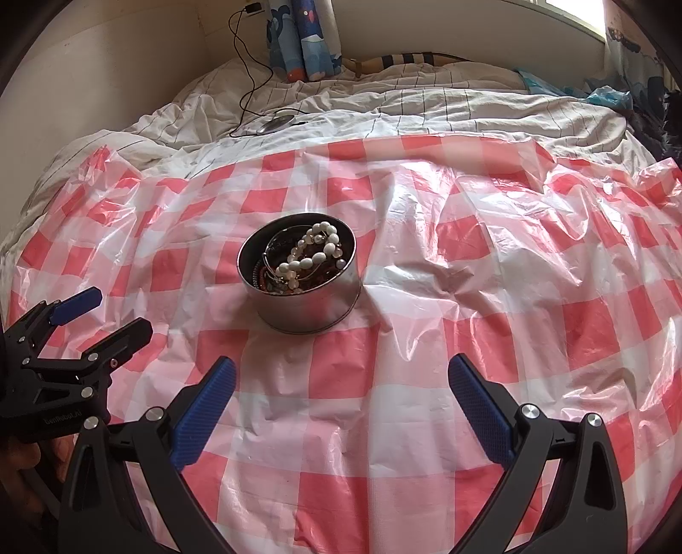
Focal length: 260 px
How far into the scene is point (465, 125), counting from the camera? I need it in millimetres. about 392 millimetres
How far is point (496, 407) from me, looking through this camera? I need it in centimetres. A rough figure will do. about 7 centimetres
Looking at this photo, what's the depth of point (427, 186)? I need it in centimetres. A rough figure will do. about 28 centimetres
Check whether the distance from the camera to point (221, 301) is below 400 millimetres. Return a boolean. true
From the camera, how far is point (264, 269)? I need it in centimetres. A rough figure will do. about 22 centimetres
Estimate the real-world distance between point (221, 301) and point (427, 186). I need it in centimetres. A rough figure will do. about 26 centimetres
